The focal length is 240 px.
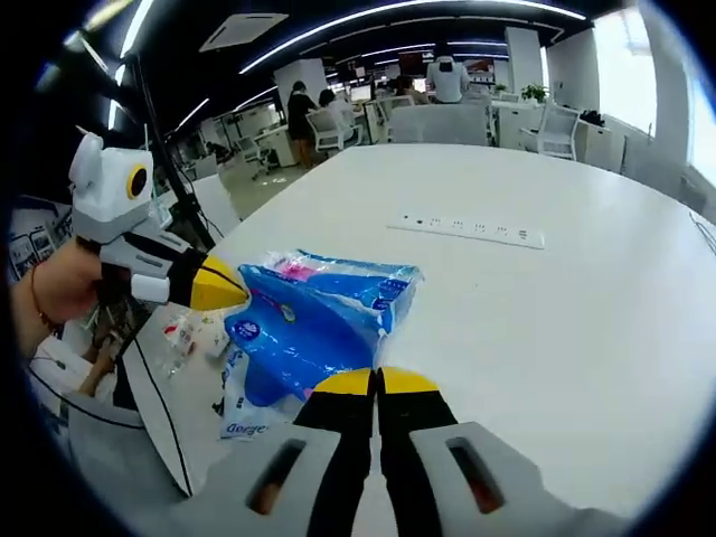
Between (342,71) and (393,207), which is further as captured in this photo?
(342,71)

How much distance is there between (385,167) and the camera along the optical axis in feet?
2.344

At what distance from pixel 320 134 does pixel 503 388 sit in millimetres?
3109

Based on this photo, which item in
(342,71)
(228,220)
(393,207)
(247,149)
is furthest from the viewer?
(247,149)

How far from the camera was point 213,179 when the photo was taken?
1.608m

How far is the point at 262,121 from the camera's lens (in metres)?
4.512

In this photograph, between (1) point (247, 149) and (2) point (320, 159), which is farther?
(1) point (247, 149)

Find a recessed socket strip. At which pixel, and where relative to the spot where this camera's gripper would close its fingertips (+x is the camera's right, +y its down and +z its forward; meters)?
[465,229], offset (0.158, -0.110, 0.268)

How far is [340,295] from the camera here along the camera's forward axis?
0.479ft

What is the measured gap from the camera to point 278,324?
154mm

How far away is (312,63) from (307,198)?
5699mm

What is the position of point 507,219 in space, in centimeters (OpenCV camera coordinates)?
(26.3, -7.8, 39.6)

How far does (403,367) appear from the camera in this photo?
9.34 inches

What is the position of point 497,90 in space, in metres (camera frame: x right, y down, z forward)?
(2.890, -3.899, 3.754)

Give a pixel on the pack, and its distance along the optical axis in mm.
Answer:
[319,313], 139 mm

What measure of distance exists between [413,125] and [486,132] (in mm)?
331

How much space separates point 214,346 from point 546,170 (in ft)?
2.980

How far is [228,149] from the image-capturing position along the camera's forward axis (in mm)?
4404

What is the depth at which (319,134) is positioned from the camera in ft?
8.723
